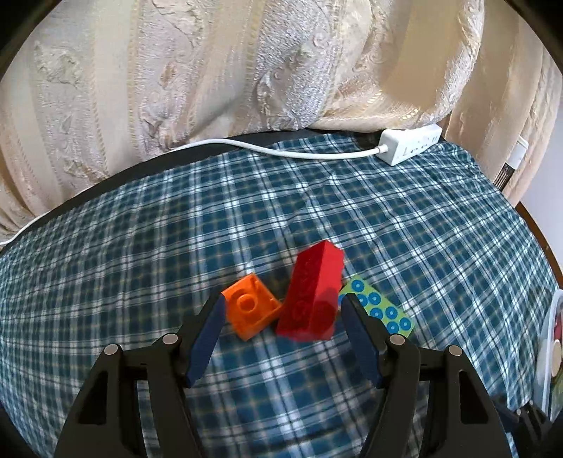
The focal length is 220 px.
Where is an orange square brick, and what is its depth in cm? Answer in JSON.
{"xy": [253, 307], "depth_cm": 12.9}
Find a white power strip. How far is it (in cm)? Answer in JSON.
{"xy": [403, 145], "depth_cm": 23.8}
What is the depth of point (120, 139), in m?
0.218
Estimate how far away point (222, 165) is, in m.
0.255
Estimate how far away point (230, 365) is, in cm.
12.3
